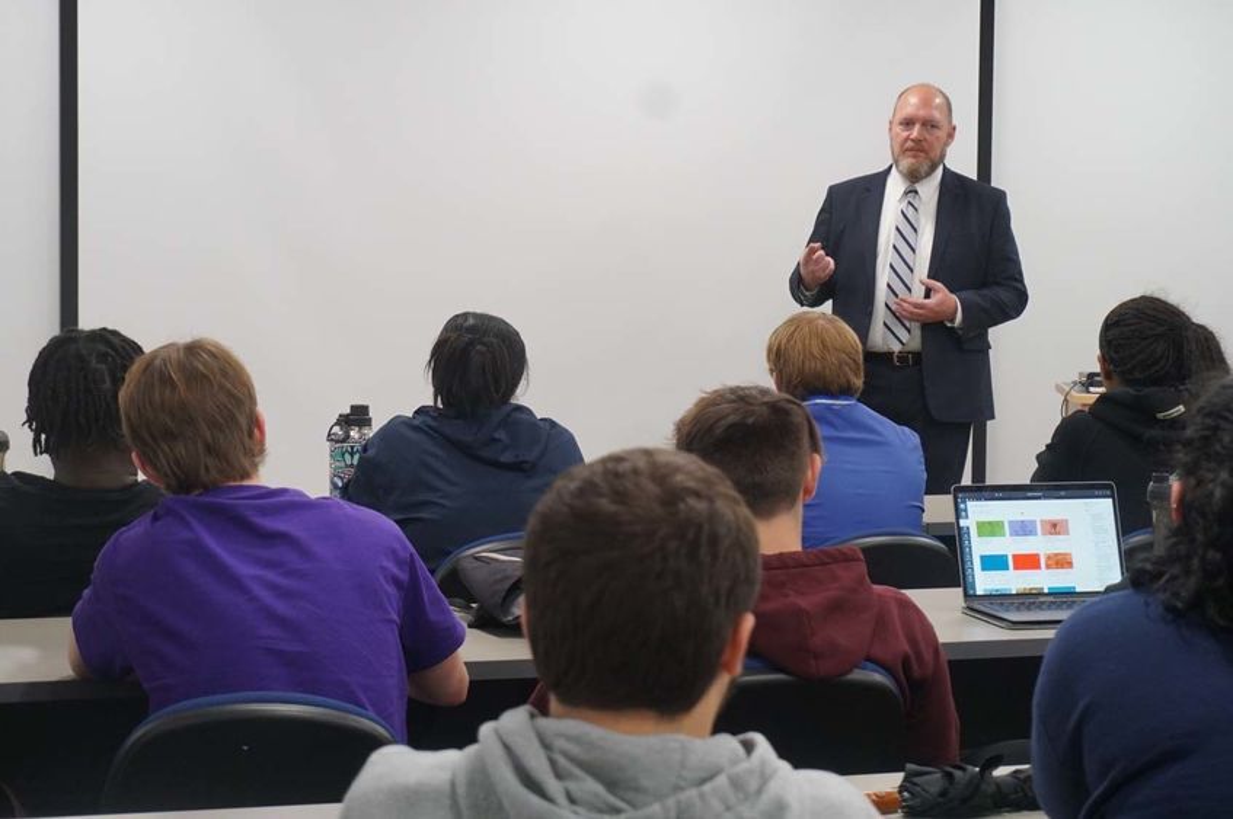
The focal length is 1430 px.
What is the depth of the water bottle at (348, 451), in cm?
404.5
